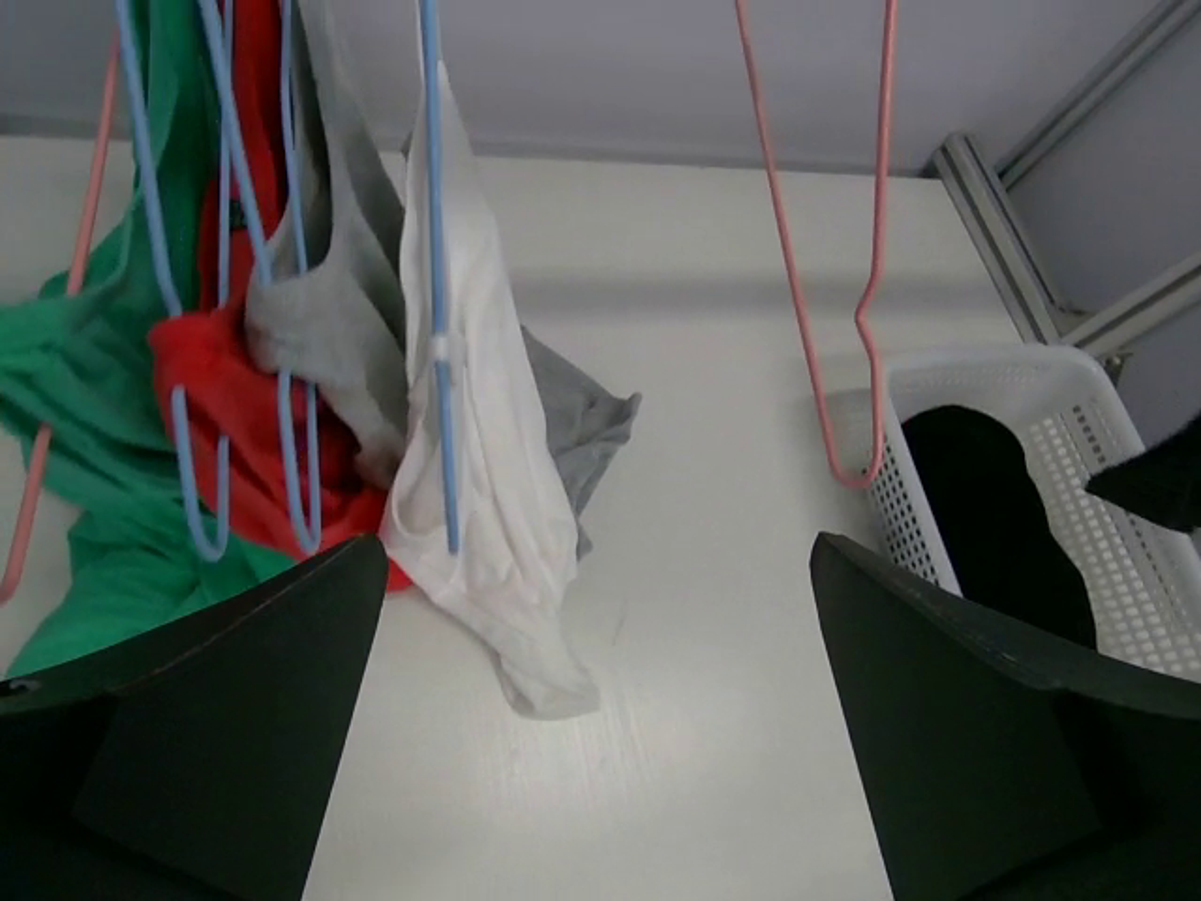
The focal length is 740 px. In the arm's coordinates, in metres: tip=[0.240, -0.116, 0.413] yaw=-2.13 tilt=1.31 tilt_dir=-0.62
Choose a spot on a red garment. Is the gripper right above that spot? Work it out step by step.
Red garment: at (197, 348)
Spot straight below the gripper: (461, 715)
Gap right in the picture ≈ -0.109 m
Gap up in the picture ≈ 0.078 m
Picture right, in the arm's axes = (cos(yaw), sin(yaw)) = (cos(-2.13), sin(-2.13)) = (-0.531, -0.848)
Picture up, in the arm's axes = (-sin(yaw), cos(yaw)) = (0.848, -0.531)
Move = gap right × picture right + gap up × picture up = -0.109 × (-0.531, -0.848) + 0.078 × (0.848, -0.531) = (0.124, 0.051) m
Target = tip + move = (0.240, -0.116) + (0.124, 0.051) = (0.364, -0.065) m
Distance to move = √(0.124² + 0.051²) = 0.134 m
Lined up (within 0.02 m)? 0.134 ≥ 0.02, so no
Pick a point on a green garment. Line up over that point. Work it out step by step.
Green garment: at (77, 365)
Spot straight below the gripper: (461, 715)
Gap right in the picture ≈ -0.150 m
Gap up in the picture ≈ 0.078 m
Picture right, in the arm's axes = (cos(yaw), sin(yaw)) = (cos(-2.13), sin(-2.13)) = (-0.531, -0.848)
Picture up, in the arm's axes = (-sin(yaw), cos(yaw)) = (0.848, -0.531)
Move = gap right × picture right + gap up × picture up = -0.150 × (-0.531, -0.848) + 0.078 × (0.848, -0.531) = (0.146, 0.086) m
Target = tip + move = (0.240, -0.116) + (0.146, 0.086) = (0.386, -0.030) m
Distance to move = √(0.146² + 0.086²) = 0.169 m
Lined up to begin with (within 0.02 m)? 0.169 ≥ 0.02, so no
